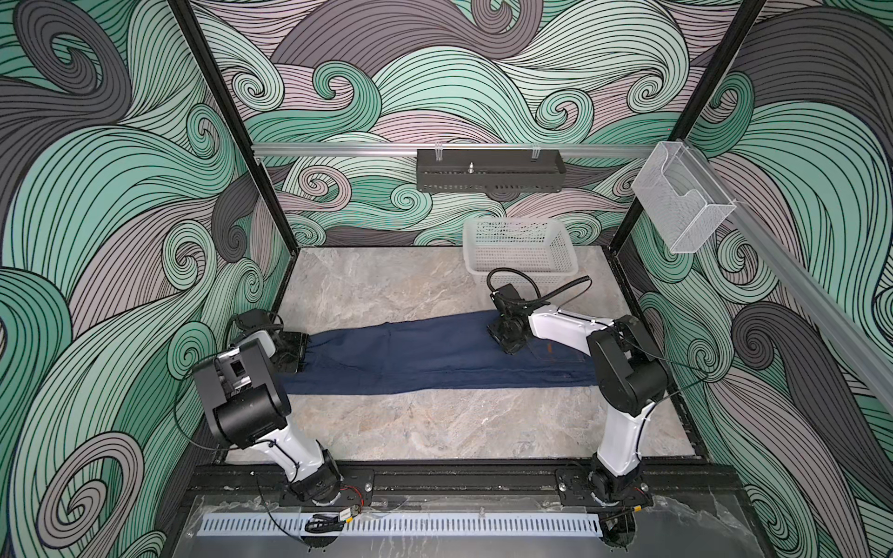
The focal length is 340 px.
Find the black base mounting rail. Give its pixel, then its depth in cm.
(385, 486), 75.8 cm
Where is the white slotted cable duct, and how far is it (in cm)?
(267, 524), 70.7 cm
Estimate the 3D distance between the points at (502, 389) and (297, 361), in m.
0.536
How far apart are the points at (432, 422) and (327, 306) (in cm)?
49.4
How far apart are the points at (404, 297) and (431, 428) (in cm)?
41.9
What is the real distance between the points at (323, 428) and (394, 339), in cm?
28.9
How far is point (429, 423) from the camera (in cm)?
84.5
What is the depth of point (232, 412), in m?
0.465
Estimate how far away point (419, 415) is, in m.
0.860
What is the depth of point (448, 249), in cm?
125.3
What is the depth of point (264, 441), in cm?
50.3
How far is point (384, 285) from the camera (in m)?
1.140
